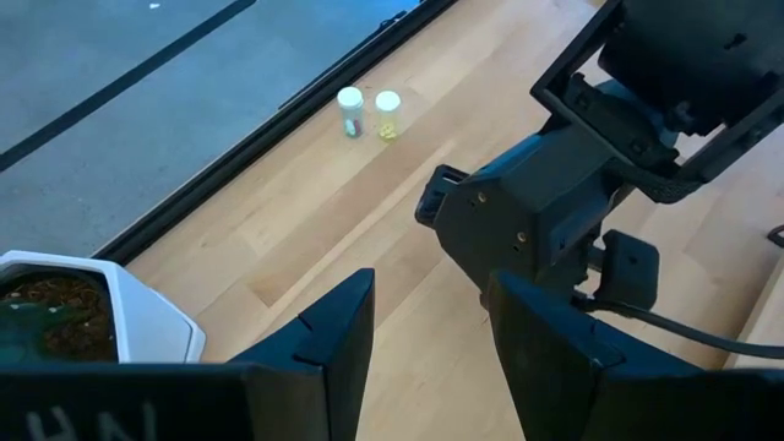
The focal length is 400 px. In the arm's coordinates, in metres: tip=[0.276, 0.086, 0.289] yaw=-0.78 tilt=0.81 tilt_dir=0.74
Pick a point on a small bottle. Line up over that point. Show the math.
Small bottle: pixel (349, 96)
Where the gripper would land: (390, 382)
Gap right in the picture ≈ -0.050 m
Gap up in the picture ≈ 0.284 m
Picture right, in the arm's axes = (cos(yaw), sin(yaw)) = (cos(-0.78), sin(-0.78)) = (0.711, -0.703)
Picture up, in the arm's axes = (-sin(yaw), cos(yaw)) = (0.703, 0.711)
Move = gap right * picture right + gap up * picture up = -0.050 * (0.711, -0.703) + 0.284 * (0.703, 0.711) = (0.164, 0.237) m
Goal = tip + move = (0.276, 0.086) + (0.164, 0.237) = (0.440, 0.323) m
Length of the move = sqrt(0.164^2 + 0.237^2) = 0.288 m
Lined up already (within 0.02 m)? 0.288 >= 0.02, so no
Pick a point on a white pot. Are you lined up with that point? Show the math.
White pot: pixel (159, 337)
Where the gripper would land: (390, 382)
Gap right in the picture ≈ -0.184 m
Gap up in the picture ≈ 0.024 m
Picture right, in the arm's axes = (cos(yaw), sin(yaw)) = (cos(-0.78), sin(-0.78)) = (0.711, -0.703)
Picture up, in the arm's axes = (-sin(yaw), cos(yaw)) = (0.703, 0.711)
Move = gap right * picture right + gap up * picture up = -0.184 * (0.711, -0.703) + 0.024 * (0.703, 0.711) = (-0.114, 0.146) m
Goal = tip + move = (0.276, 0.086) + (-0.114, 0.146) = (0.162, 0.232) m
Length of the move = sqrt((-0.114)^2 + 0.146^2) = 0.185 m
Lined up (within 0.02 m)? 0.185 >= 0.02, so no
